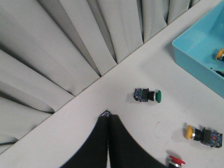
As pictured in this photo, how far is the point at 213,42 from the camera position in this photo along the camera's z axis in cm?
55.7

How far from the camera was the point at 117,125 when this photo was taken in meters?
0.092

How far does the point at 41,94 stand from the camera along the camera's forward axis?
1.573 ft

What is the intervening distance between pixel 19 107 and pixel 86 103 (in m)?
0.205

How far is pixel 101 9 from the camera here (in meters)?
0.404

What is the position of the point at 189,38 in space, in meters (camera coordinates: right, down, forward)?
(0.233, -0.114, 0.525)

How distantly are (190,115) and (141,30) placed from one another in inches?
12.18

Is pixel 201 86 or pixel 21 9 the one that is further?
pixel 201 86

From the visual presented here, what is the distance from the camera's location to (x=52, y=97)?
1.732ft

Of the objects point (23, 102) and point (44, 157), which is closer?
point (23, 102)

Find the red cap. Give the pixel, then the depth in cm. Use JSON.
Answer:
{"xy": [175, 161], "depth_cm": 41.5}

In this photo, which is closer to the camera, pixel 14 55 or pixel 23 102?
pixel 14 55

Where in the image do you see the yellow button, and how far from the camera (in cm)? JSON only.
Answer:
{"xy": [203, 134], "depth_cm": 42.7}

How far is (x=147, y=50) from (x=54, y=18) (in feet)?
1.191

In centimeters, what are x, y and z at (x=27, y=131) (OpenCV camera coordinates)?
(-29.1, 19.0, 59.6)

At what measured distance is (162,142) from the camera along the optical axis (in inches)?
18.72

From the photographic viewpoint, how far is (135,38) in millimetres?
578

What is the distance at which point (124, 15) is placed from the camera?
451 mm

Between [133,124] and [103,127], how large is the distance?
452 millimetres
